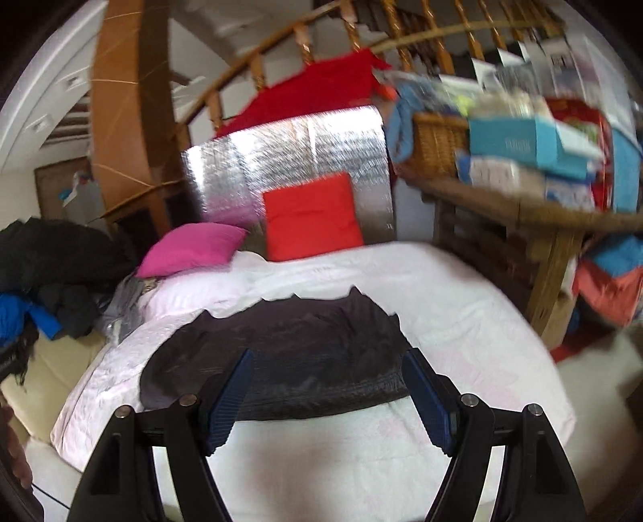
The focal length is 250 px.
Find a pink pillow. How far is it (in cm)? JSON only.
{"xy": [195, 245], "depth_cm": 83.1}
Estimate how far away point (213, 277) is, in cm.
81.1
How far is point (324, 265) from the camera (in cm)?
87.4
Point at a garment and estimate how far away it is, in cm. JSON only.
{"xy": [324, 357], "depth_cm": 40.9}
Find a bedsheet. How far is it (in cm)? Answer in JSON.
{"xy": [367, 464], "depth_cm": 28.0}
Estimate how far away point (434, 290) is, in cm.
62.2
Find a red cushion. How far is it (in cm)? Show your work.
Pixel: (311, 218)
Edges: (267, 226), (354, 208)
Size in pixels = sqrt((354 - 267)^2 + (226 - 208)^2) = 89 px
Real size ≈ 39.7 cm
Depth = focal length * real size / size in pixels = 250 * 39.7 / 89 = 111.5 cm
